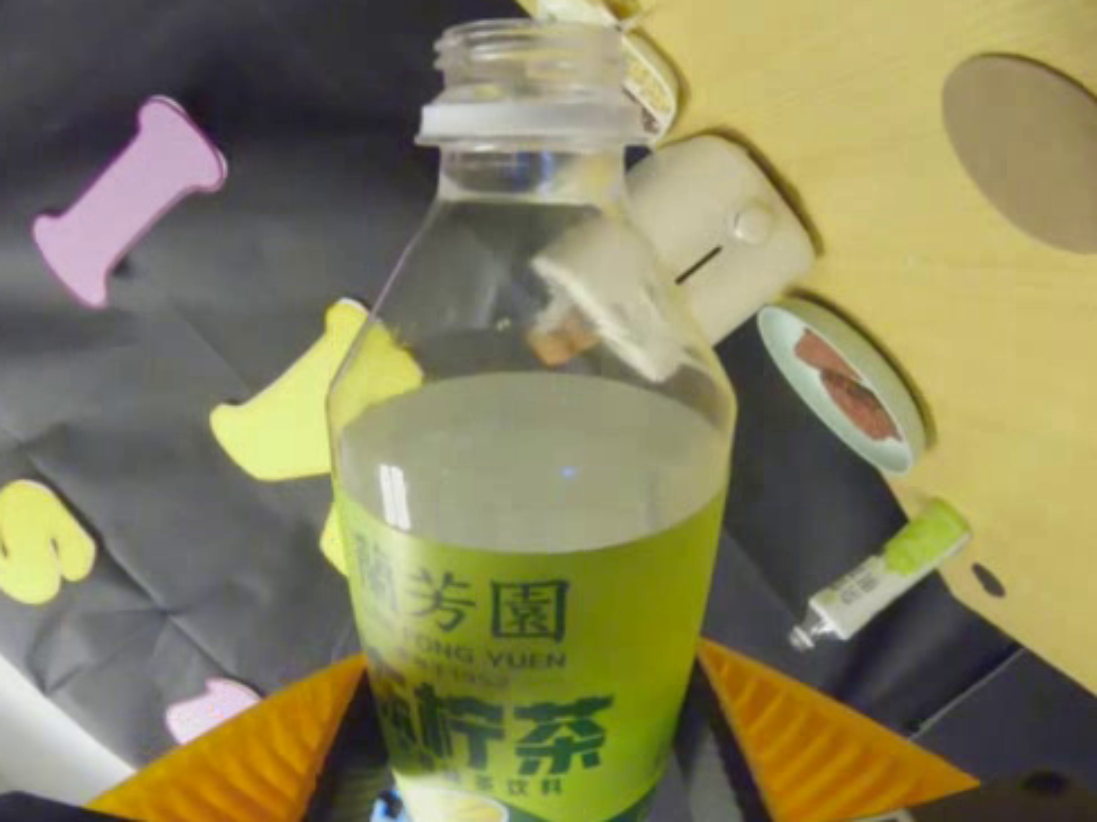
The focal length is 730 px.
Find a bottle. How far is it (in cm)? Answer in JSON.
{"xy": [525, 388], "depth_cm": 9.3}
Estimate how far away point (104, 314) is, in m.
0.87
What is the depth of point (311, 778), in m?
0.09
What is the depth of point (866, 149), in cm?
43.7
